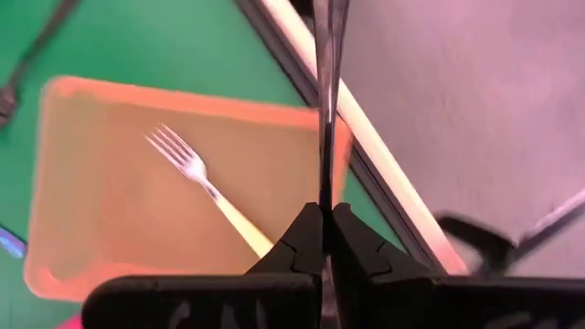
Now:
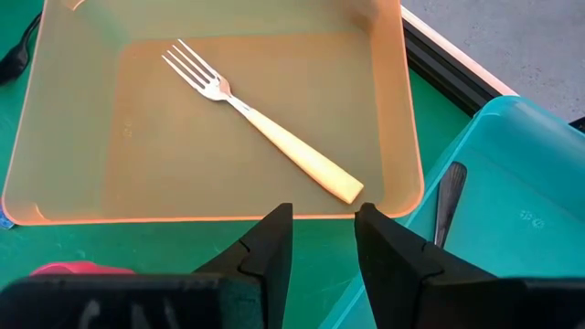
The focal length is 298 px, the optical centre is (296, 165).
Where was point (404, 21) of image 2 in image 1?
[358, 140]
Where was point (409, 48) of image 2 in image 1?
[355, 167]
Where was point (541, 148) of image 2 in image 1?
hidden
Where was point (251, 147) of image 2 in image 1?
[218, 224]
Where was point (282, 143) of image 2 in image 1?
[242, 230]
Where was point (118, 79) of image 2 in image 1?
[104, 141]
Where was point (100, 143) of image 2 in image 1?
[91, 201]
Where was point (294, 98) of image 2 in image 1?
[257, 187]
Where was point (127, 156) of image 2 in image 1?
[115, 215]
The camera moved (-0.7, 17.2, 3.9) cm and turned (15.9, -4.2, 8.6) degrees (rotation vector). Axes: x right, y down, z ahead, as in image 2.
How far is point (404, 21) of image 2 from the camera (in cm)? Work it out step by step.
Match in image 1: (358, 140)
Lens distortion: small
With the camera's turn undone = (358, 140) rotated by (-15.9, 4.2, -8.6) degrees = (384, 212)
Parallax in y = 212 - 21 = 191 px
Pixels from centre = 212 - 165 = 47 px
Depth = (focal length · move down - pixels from centre · move ahead) / parallax = (298 · 17.2 - 47 · 3.9) / 191 = (5125.6 - 183.3) / 191 = 4942.3 / 191 = 25.9 cm
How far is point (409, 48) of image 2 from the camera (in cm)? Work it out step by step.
Match in image 1: (355, 167)
Lens distortion: small
With the camera's turn undone = (355, 167) rotated by (-15.9, 4.2, -8.6) degrees = (387, 241)
Parallax in y = 241 - 48 = 193 px
Pixels from centre = 241 - 165 = 76 px
Depth = (focal length · move down - pixels from centre · move ahead) / parallax = (298 · 17.2 - 76 · 3.9) / 193 = (5125.6 - 296.4) / 193 = 4829.2 / 193 = 25.0 cm
